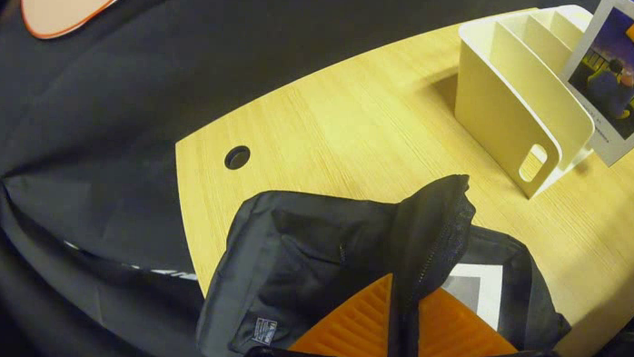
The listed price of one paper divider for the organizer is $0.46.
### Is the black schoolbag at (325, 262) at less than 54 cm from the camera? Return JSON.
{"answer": true}

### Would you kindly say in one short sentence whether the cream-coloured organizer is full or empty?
The cream-coloured organizer looks empty.

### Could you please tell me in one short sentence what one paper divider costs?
One paper divider costs $0.46.

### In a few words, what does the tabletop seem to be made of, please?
Light-coloured wood

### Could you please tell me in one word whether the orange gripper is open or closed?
Closed

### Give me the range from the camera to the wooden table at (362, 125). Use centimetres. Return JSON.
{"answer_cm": 54.5}

